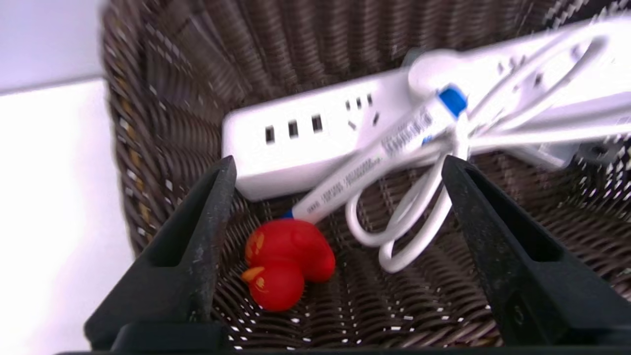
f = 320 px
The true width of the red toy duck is 46 millimeters.
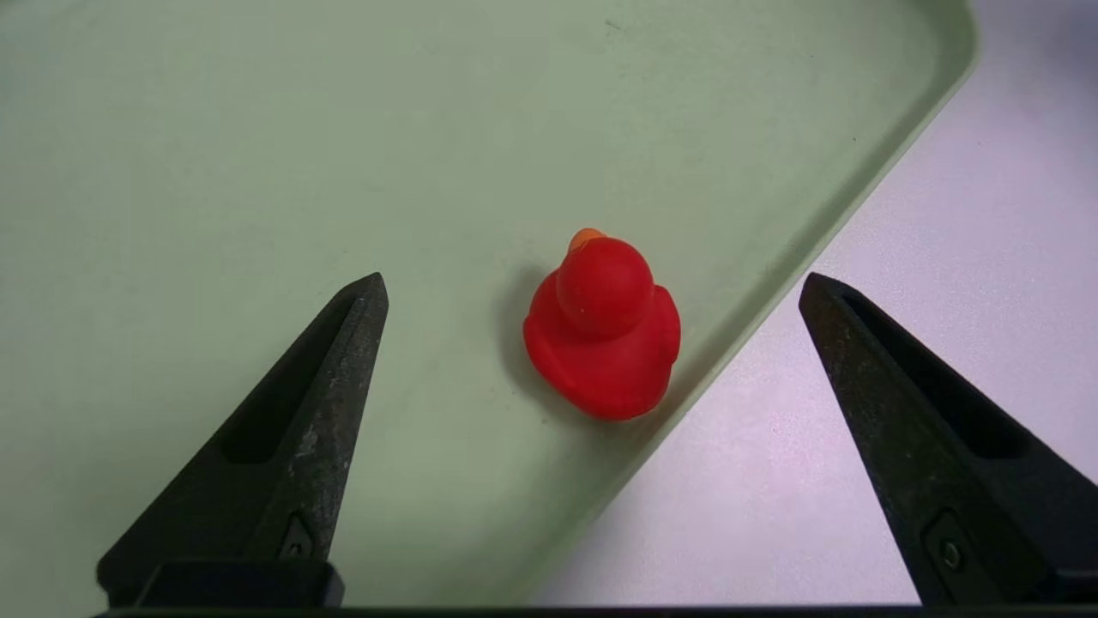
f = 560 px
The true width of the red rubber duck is 46 millimeters.
